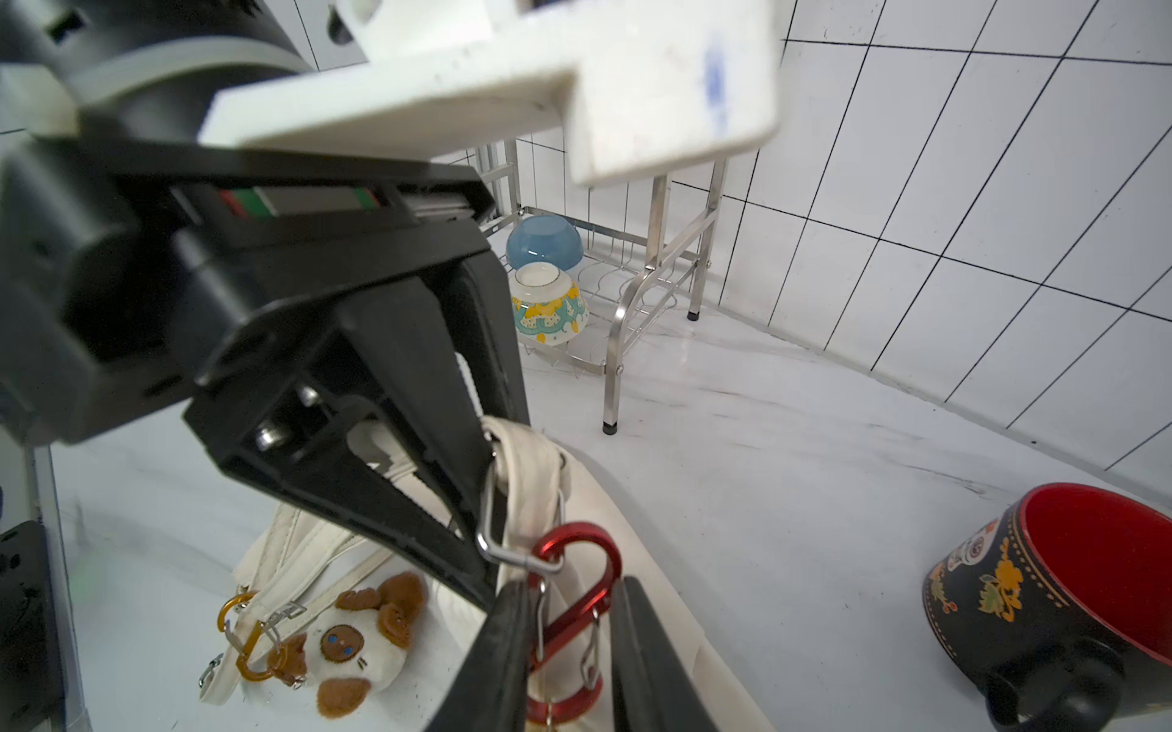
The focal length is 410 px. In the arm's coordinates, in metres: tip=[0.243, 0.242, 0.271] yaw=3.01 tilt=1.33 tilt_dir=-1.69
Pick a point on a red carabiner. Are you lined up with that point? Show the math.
Red carabiner: at (577, 532)
Spot straight below the gripper: (572, 599)
Error right in the picture ≈ 0.002 m
Error up in the picture ≈ 0.007 m
Picture right, in the arm's axes = (cos(yaw), sin(yaw)) = (cos(3.01), sin(3.01)) = (-0.991, 0.131)
Picture up, in the arm's axes = (-sin(yaw), cos(yaw)) = (-0.131, -0.991)
Move = error right · picture right + error up · picture up = 0.002 · (-0.991, 0.131) + 0.007 · (-0.131, -0.991) = (-0.003, -0.007) m
Goal = tip + move = (0.243, 0.242) + (-0.003, -0.007) = (0.240, 0.235) m
Length of the move = √((-0.003)² + (-0.007)²) = 0.008 m
Lined up (within 0.02 m)? 0.008 < 0.02, so yes
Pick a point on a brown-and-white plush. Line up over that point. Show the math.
Brown-and-white plush: at (361, 640)
Spot straight below the gripper: (572, 599)
Error right in the picture ≈ -0.148 m
Error up in the picture ≈ 0.058 m (measured in the arm's xy plane; from this camera angle, the point appears below the landing spot)
Picture right, in the arm's axes = (cos(yaw), sin(yaw)) = (cos(3.01), sin(3.01)) = (-0.991, 0.131)
Picture up, in the arm's axes = (-sin(yaw), cos(yaw)) = (-0.131, -0.991)
Move = error right · picture right + error up · picture up = -0.148 · (-0.991, 0.131) + 0.058 · (-0.131, -0.991) = (0.139, -0.077) m
Goal = tip + move = (0.243, 0.242) + (0.139, -0.077) = (0.382, 0.165) m
Length of the move = √(0.139² + (-0.077)²) = 0.159 m
Lined up before the move (within 0.02 m)? 0.159 ≥ 0.02, so no
